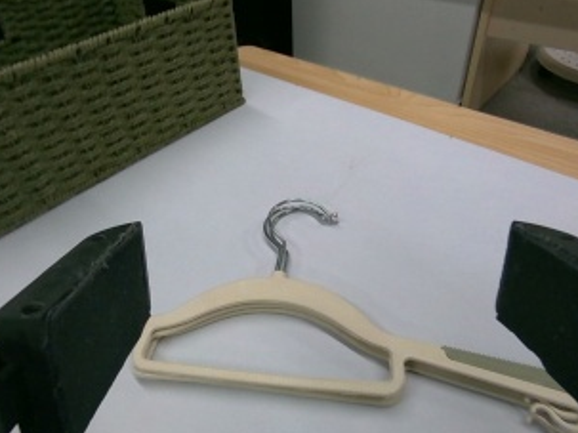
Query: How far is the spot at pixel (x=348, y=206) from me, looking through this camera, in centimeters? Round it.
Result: Its depth is about 34 cm.
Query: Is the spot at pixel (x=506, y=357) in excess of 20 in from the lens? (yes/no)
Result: No
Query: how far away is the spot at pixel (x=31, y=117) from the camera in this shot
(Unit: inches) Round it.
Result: Close to 13 in.
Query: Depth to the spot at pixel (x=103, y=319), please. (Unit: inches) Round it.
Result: About 3 in.
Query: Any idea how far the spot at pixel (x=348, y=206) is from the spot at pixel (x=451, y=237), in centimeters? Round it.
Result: Straight line: 8 cm.
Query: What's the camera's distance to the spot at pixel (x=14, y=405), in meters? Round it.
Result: That's 0.06 m.
